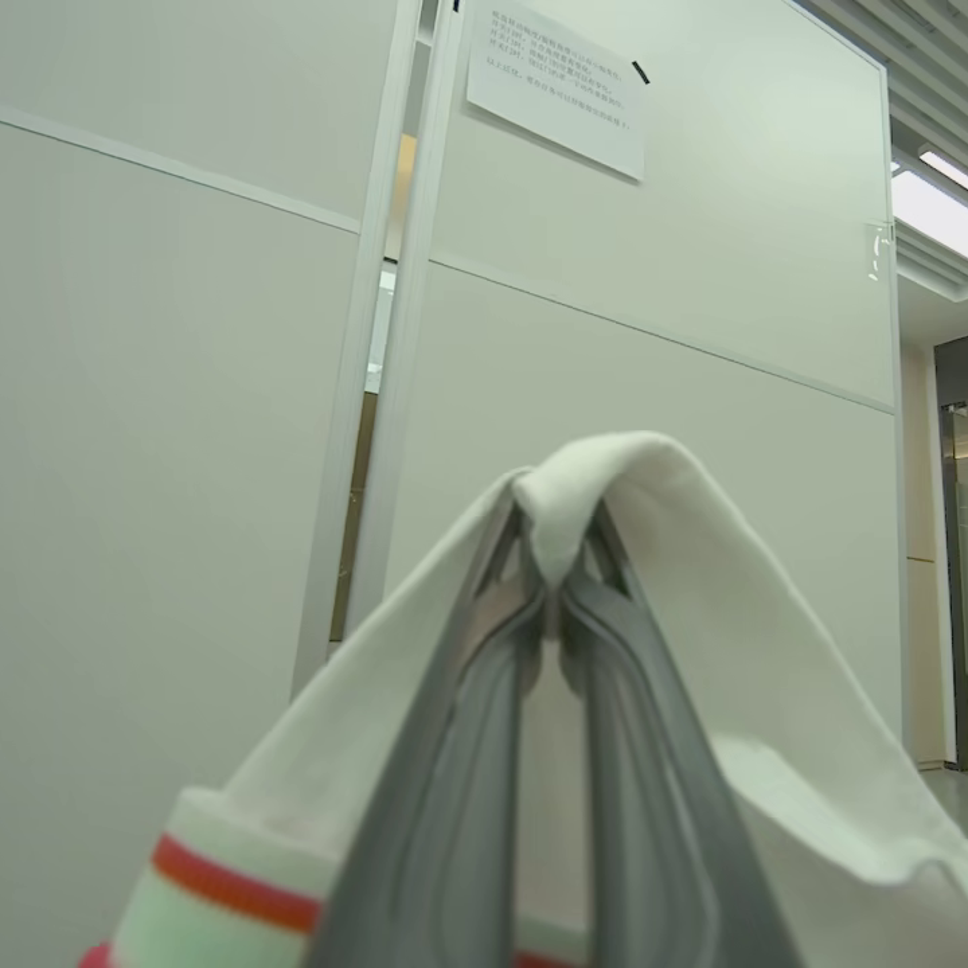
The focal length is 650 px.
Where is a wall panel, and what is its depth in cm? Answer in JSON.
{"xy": [7, 405], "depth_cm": 58.1}
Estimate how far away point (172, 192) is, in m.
0.663
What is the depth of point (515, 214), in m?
0.863
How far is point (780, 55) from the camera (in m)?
1.197
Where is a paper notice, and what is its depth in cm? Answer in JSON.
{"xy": [555, 89], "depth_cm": 91.8}
